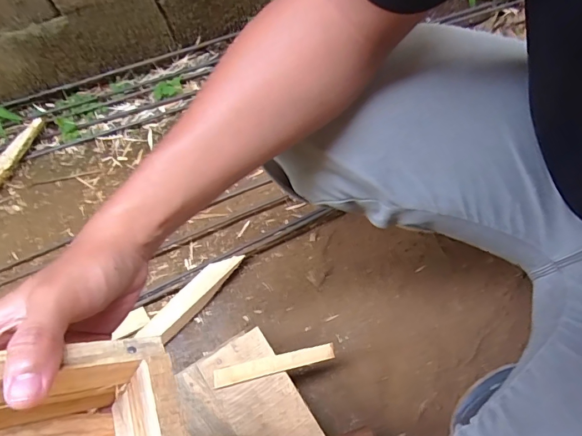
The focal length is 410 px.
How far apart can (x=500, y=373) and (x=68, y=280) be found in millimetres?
577

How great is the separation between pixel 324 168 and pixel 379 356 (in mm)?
345

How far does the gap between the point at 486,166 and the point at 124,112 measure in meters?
0.713

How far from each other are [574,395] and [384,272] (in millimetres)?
361

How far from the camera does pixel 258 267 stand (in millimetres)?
689

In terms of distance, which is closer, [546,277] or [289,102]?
[289,102]

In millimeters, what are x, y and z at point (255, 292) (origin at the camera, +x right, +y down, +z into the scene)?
(-57, 121, 662)

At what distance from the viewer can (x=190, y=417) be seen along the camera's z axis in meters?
0.493

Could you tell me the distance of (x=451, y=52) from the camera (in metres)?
0.369

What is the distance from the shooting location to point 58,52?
2.453ft

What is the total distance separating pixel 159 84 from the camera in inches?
32.64

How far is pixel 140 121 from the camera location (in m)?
0.828

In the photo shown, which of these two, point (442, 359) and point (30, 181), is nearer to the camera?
point (442, 359)

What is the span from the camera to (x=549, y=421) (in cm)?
28.8

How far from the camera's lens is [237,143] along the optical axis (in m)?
0.297

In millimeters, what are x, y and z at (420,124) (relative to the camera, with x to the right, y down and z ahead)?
(116, -83, 365)

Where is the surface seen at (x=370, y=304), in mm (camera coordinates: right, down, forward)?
(122, 133, 628)

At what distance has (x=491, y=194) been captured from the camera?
387 mm

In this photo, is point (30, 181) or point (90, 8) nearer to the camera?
point (90, 8)

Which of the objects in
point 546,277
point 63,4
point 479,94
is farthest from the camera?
point 63,4

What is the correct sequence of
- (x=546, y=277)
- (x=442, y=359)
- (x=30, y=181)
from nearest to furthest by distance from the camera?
(x=546, y=277)
(x=442, y=359)
(x=30, y=181)

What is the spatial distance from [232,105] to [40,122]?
691 millimetres

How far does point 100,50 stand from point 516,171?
745 mm
